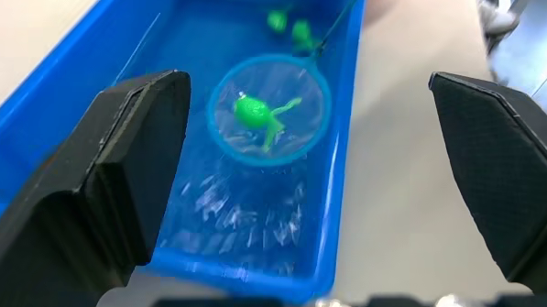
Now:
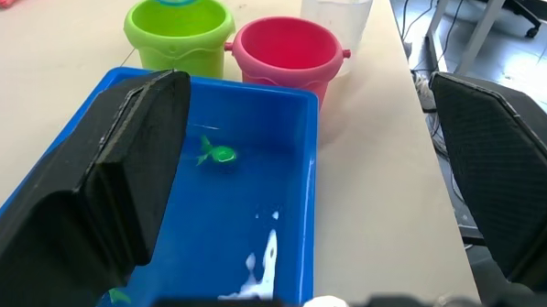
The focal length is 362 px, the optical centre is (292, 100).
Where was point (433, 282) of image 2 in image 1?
hidden
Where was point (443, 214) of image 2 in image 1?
hidden
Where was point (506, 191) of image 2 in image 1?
on the gripper
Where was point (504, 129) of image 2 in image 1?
on the gripper
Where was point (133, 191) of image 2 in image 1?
on the gripper
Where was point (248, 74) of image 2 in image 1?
out of view
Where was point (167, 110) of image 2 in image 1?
on the gripper
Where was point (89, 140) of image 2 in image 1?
on the gripper
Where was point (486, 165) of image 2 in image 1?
on the gripper
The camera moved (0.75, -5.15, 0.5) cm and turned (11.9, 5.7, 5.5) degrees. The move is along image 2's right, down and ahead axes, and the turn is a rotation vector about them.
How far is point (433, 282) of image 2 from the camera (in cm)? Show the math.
Match in image 1: hidden, so can't triangulate
Depth ≈ 28.9 cm
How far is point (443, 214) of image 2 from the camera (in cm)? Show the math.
Match in image 1: hidden, so can't triangulate
Depth ≈ 34.1 cm
